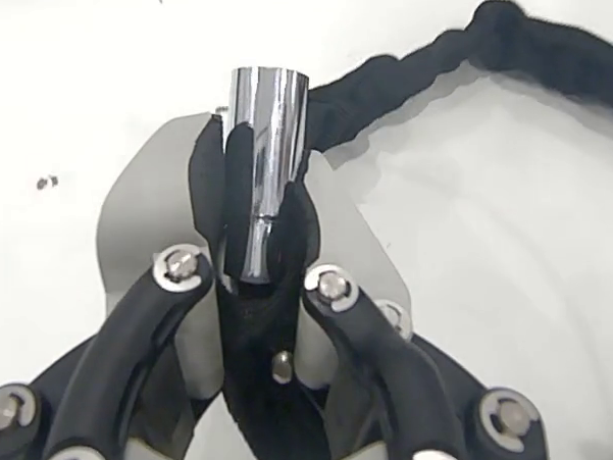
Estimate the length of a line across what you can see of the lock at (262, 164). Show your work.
Real size ≈ 5.3 cm
Endpoints: (253, 282), (270, 67)
Size in pixels = √((270 - 253)² + (282 - 67)²) = 216 px
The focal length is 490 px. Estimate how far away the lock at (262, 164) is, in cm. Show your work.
Distance = focal length · real size / size in pixels = 490 · 5.3 / 216 = 12.0 cm
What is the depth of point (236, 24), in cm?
22.6
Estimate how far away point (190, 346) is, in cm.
9.1
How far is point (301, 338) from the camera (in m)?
0.093
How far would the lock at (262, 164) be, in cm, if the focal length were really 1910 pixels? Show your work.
Distance = focal length · real size / size in pixels = 1910 · 5.3 / 216 = 46.9 cm
